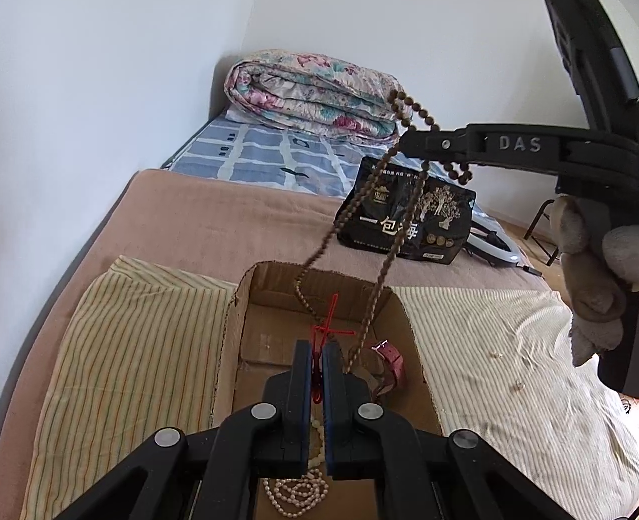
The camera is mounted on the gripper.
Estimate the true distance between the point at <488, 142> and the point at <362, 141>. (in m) The point at <362, 141> lies at a distance from the point at <488, 142> of about 1.159 m.
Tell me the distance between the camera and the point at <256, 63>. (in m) Measured from the camera, the point at <256, 63> is 0.907 m away.
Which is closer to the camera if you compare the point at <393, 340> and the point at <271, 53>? In this photo, of the point at <393, 340> and the point at <271, 53>, the one closer to the camera is the point at <393, 340>.
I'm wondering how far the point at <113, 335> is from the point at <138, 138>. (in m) The real-world distance between the point at <138, 138> and the point at <113, 335> is approximately 0.395 m.
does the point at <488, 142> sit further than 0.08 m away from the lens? yes
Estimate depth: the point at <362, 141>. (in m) The distance from the camera to the point at <362, 141> is 1.185 m.
